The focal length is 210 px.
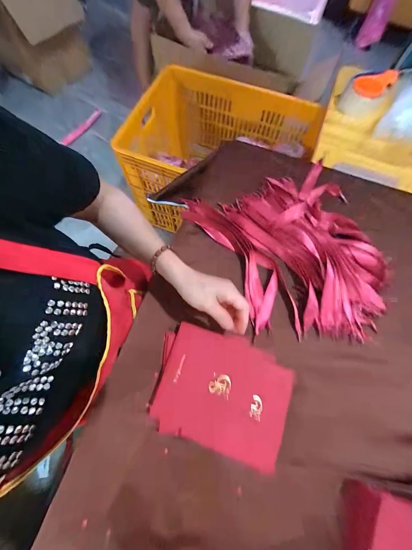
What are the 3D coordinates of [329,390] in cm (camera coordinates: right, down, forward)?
(20.4, 19.1, 35.3)

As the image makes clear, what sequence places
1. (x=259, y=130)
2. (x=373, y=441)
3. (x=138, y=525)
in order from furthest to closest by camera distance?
(x=259, y=130), (x=373, y=441), (x=138, y=525)

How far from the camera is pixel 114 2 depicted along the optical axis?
1.043 meters

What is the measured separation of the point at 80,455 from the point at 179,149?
144.9 cm

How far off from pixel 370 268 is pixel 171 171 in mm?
572

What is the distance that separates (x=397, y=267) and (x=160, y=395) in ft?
1.637

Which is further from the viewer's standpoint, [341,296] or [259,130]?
[259,130]

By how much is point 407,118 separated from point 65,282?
879mm

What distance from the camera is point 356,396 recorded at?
0.347 m

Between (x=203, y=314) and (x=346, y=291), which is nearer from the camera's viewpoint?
(x=346, y=291)

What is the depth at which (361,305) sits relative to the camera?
14.72 inches

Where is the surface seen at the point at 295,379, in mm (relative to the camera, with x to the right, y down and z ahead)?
(153, 178, 364)

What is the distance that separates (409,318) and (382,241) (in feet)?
0.531

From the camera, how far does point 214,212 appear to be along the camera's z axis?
439 mm

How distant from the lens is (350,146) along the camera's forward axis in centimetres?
63.8

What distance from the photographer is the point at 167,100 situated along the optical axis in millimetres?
1000

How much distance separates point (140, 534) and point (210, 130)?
1322mm

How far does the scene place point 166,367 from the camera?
0.334 meters

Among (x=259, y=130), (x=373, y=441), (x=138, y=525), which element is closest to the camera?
(x=138, y=525)

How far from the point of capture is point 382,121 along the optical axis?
23.61 inches

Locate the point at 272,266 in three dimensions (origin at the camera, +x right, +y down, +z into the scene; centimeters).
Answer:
(13.0, -1.7, 41.5)

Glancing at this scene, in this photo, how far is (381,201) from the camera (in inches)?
18.97

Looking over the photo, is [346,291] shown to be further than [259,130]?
No
